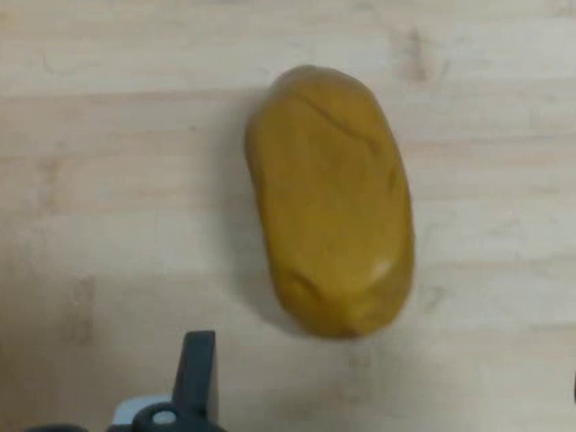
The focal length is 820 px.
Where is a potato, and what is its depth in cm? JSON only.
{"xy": [330, 220], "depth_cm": 24.7}
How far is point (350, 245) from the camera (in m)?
0.24
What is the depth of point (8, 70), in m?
0.32
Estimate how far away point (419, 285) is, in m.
0.29
